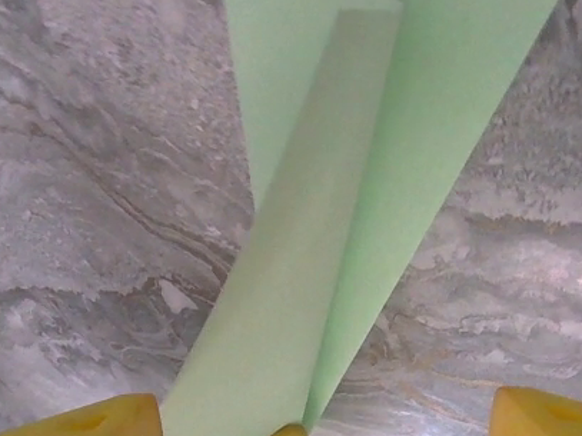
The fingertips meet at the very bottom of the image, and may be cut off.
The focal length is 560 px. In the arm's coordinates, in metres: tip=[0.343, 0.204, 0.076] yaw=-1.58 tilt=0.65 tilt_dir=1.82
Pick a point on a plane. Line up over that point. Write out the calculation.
Plane: at (348, 177)
Spot straight below the gripper: (472, 236)
Error right in the picture ≈ -0.027 m
Error up in the picture ≈ 0.014 m
Picture right, in the arm's axes = (cos(yaw), sin(yaw)) = (cos(-1.58), sin(-1.58)) = (-0.009, -1.000)
Picture up, in the arm's axes = (-sin(yaw), cos(yaw)) = (1.000, -0.009)
Move = error right · picture right + error up · picture up = -0.027 · (-0.009, -1.000) + 0.014 · (1.000, -0.009) = (0.014, 0.027) m
Goal = tip + move = (0.343, 0.204) + (0.014, 0.027) = (0.357, 0.231) m
Length of the move = √(0.014² + 0.027²) = 0.030 m
Lined up before the move (within 0.02 m)? 0.030 ≥ 0.02, so no
